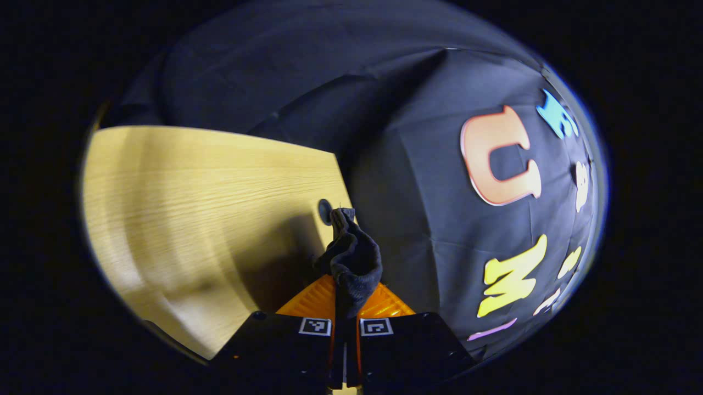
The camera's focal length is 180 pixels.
### Which is closer to where the photo was taken from, point x=355, y=290 or point x=229, y=258?
Point x=355, y=290.

### Is the distance from the camera to point x=232, y=308 smaller than the distance from the camera to point x=340, y=78? Reply YES or NO.
YES.

### Let me check the distance from point x=232, y=308 to point x=340, y=78. Round it. Write numbers in words.
Fifty-six centimetres.

### Where along the depth axis is point x=457, y=94, counting from the camera? Round it. Write numbers in words.
Thirty-two centimetres.

